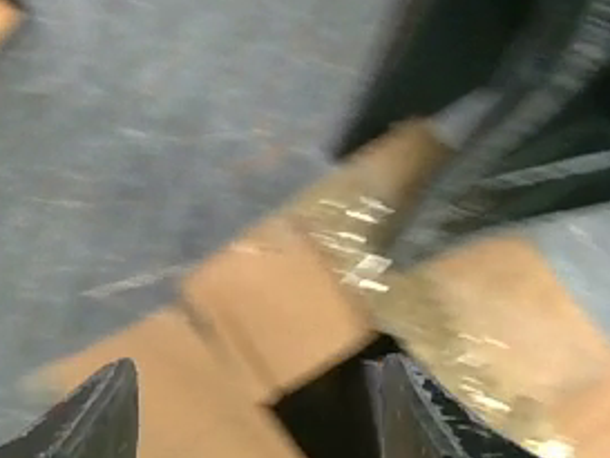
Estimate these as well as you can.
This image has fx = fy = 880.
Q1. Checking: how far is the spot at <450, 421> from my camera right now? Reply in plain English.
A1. In camera coordinates, the spot at <450, 421> has a depth of 114mm.

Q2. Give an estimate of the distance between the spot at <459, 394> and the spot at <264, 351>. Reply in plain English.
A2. The spot at <459, 394> and the spot at <264, 351> sit about 62mm from each other.

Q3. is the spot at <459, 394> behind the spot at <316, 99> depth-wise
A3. no

